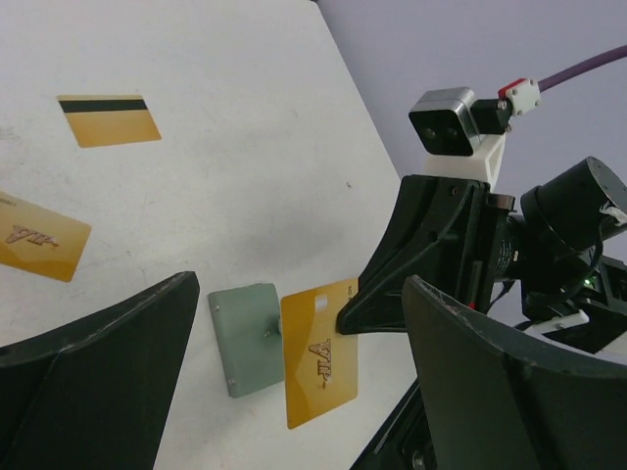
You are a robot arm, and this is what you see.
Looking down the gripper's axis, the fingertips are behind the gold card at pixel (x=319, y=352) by 1.0 centimetres.
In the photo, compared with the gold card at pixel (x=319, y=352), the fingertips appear higher.
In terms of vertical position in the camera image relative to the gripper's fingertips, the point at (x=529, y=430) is further down.
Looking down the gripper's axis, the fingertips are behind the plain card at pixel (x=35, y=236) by 10.6 centimetres.
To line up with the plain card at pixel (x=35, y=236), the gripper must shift left.
